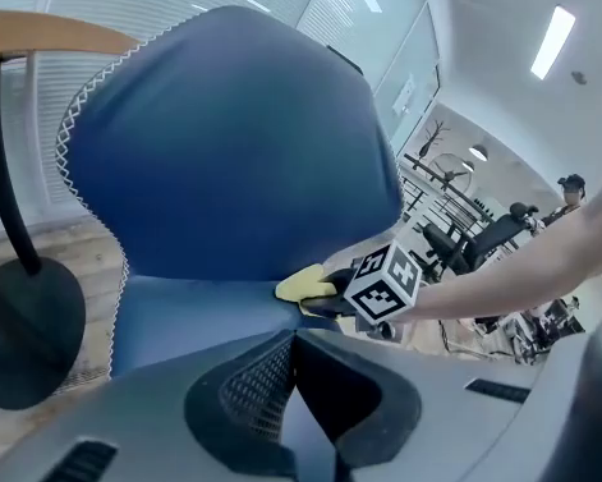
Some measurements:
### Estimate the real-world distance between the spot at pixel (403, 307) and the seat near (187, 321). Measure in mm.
The distance is about 293 mm.

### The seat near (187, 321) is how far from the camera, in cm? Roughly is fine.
It's about 24 cm away.

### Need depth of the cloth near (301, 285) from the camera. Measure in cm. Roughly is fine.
Somewhere near 35 cm.

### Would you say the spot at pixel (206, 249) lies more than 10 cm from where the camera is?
yes

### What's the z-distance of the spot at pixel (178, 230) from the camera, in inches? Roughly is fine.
Somewhere near 8 in.

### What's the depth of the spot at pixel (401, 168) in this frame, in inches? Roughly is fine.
Approximately 45 in.

